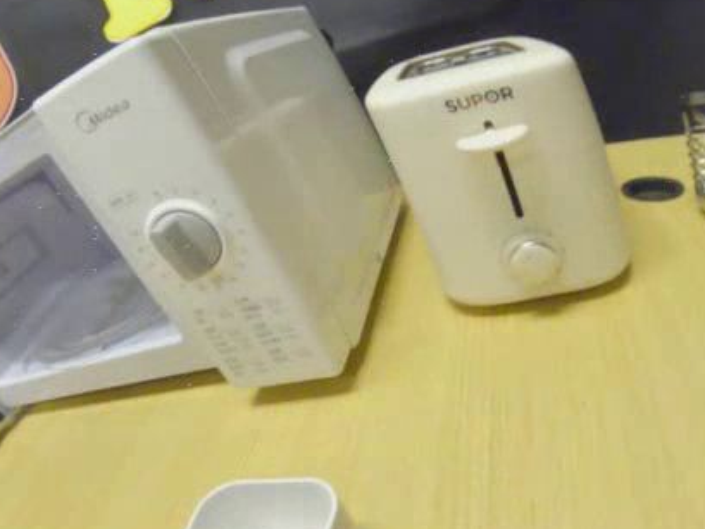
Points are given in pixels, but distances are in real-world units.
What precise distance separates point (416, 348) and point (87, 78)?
9.83 inches

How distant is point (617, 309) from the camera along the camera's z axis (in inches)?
11.85

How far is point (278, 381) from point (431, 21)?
0.529 meters

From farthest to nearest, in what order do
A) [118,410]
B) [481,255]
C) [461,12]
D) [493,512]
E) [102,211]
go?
[461,12], [118,410], [481,255], [102,211], [493,512]

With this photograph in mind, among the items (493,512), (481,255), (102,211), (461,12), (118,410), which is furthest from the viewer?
(461,12)

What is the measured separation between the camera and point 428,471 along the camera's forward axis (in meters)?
0.238

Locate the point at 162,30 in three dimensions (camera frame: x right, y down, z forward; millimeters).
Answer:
(-82, -134, 234)

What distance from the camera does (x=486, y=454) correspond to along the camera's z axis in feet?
0.774

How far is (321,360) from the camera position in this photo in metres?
0.302

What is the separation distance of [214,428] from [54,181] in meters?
0.213

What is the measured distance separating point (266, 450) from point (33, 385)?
273 millimetres

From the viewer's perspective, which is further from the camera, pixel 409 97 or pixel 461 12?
pixel 461 12

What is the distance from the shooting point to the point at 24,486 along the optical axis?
1.122 ft

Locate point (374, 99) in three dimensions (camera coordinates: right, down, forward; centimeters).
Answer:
(1.4, -10.4, 29.1)

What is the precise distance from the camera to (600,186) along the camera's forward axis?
287 mm

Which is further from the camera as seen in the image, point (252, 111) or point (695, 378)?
point (252, 111)

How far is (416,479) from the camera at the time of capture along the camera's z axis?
0.235m

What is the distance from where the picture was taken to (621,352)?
0.881 ft

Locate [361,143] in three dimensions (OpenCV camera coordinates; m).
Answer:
(0.009, -0.117, 0.459)

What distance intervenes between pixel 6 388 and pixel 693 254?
583 millimetres

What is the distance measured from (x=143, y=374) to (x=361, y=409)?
0.179 metres

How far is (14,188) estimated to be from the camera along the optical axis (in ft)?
1.026
